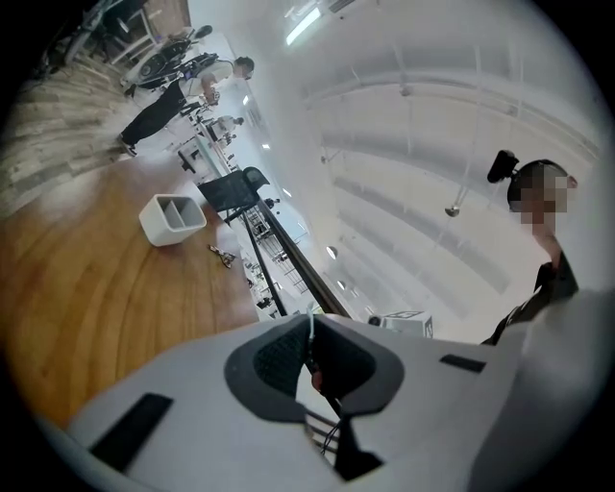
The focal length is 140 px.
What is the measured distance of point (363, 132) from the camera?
2.557 m

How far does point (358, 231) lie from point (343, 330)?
5361mm

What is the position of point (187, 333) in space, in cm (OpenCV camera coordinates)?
(-20.7, 15.5, 18.2)

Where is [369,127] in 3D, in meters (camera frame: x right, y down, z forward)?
(1.257, -2.403, 2.363)

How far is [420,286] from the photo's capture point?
3.610m

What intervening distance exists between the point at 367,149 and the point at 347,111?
37.78 inches

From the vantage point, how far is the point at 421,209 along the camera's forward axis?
2639 millimetres

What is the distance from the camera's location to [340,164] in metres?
3.998

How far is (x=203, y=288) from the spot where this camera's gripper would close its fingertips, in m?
0.331

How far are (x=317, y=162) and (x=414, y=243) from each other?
369.0cm

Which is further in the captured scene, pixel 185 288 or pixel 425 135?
pixel 425 135

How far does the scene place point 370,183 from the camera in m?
3.504

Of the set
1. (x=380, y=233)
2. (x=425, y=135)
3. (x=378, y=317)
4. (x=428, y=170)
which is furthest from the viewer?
(x=380, y=233)

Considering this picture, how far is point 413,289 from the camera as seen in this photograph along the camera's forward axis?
12.727 feet

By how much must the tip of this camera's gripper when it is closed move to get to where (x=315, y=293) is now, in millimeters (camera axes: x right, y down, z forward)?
(26, 170, 520)

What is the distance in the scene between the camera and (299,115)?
10.327 ft

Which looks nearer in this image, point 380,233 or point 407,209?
point 407,209

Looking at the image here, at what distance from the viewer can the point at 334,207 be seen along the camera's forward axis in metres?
5.531

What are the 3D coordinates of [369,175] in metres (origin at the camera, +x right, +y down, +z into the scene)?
(1.574, -1.771, 3.355)

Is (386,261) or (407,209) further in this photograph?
(386,261)

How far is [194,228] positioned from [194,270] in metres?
0.111

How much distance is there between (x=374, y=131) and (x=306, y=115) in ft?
6.747

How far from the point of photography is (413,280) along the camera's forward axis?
376.6 cm

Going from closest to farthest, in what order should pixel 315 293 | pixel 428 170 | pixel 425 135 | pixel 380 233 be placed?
pixel 315 293, pixel 425 135, pixel 428 170, pixel 380 233

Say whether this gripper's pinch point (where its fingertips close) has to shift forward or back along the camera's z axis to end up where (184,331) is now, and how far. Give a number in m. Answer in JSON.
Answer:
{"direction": "forward", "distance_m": 0.071}

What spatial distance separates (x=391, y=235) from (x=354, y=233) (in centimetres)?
171.6

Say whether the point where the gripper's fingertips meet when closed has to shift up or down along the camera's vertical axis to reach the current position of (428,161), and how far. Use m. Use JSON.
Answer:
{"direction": "up", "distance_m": 1.476}
